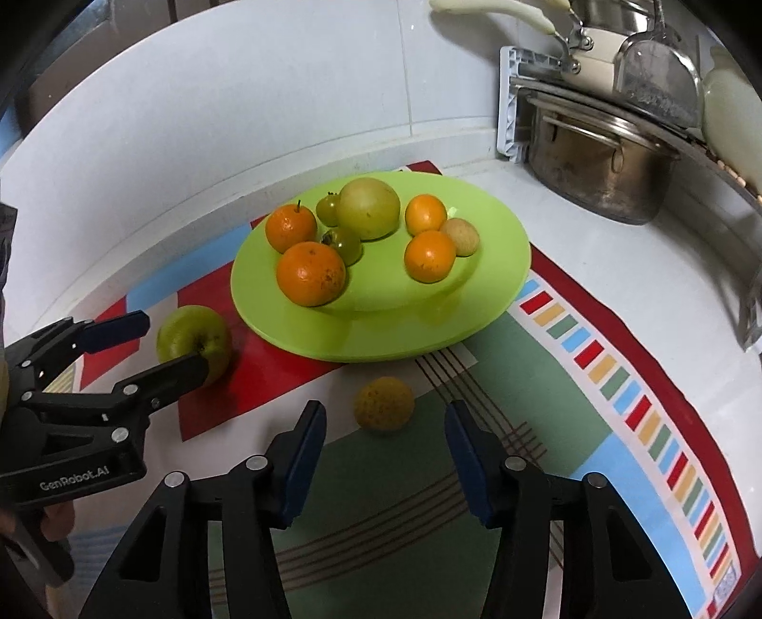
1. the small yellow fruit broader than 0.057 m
No
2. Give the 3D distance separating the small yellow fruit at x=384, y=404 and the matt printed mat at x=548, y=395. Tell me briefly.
Roughly 0.087 m in a straight line.
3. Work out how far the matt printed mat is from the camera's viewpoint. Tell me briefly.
Depth: 0.134 m.
